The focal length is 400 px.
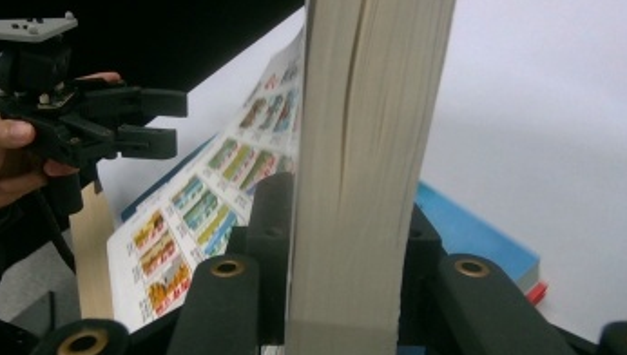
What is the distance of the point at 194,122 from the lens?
17.64 inches

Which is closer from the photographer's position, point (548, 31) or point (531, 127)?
point (531, 127)

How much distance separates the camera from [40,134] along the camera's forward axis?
0.892 ft

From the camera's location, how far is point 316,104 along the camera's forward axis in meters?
0.059

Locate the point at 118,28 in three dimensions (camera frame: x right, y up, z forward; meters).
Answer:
(-0.405, 0.311, 0.792)

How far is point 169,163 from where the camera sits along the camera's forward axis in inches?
16.40

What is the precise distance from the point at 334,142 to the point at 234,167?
0.653 ft

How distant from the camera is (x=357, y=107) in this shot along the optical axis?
0.195 feet

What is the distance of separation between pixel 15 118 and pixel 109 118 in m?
0.073

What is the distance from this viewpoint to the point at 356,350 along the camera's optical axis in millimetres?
70

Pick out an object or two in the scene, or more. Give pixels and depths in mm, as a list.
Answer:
- page block (363, 142): 61 mm

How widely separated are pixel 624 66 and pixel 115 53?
85.1 centimetres

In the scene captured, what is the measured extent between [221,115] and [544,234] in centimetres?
32.7

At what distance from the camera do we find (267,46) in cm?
49.1

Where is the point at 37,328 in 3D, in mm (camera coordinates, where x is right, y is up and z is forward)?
(-949, -520, 1285)

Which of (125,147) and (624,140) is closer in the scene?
(624,140)

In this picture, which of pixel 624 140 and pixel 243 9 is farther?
pixel 243 9

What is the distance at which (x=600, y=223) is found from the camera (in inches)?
8.25
